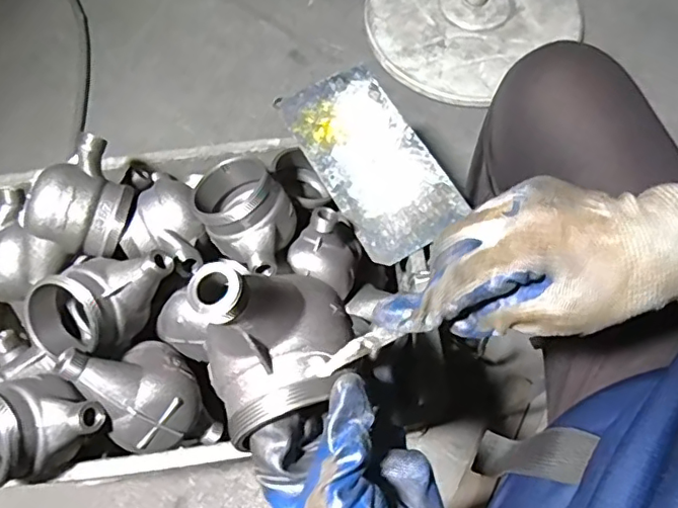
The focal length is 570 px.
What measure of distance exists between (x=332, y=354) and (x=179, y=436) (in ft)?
0.915

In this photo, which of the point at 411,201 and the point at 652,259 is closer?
the point at 652,259

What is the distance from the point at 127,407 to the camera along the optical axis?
48.8 centimetres

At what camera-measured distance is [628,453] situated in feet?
0.802

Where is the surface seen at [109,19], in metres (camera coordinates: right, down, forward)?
(-0.414, -0.426, 1.056)

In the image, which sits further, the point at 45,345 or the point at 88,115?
the point at 88,115

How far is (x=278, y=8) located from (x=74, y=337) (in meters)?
0.738

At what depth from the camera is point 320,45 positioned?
3.353 feet

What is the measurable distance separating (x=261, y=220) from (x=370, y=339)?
257 millimetres

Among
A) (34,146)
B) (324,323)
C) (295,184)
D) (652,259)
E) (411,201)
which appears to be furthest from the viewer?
(34,146)

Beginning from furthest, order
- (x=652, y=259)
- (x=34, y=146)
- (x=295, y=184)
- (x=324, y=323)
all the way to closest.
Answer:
1. (x=34, y=146)
2. (x=295, y=184)
3. (x=324, y=323)
4. (x=652, y=259)

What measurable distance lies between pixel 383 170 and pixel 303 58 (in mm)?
486

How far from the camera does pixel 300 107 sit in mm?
652

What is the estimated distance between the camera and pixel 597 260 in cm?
24.7

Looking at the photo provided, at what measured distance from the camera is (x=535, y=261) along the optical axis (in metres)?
0.252

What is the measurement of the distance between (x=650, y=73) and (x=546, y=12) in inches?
8.41

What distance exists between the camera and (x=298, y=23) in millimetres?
1041

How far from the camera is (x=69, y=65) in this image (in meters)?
1.024

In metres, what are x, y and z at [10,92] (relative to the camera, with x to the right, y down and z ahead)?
(-0.568, -0.281, 1.020)

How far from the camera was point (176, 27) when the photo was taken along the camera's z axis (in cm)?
105.0

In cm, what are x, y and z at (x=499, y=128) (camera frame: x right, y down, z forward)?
(13.7, -10.8, 47.7)

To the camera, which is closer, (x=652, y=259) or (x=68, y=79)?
(x=652, y=259)

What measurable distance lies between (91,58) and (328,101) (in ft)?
1.935
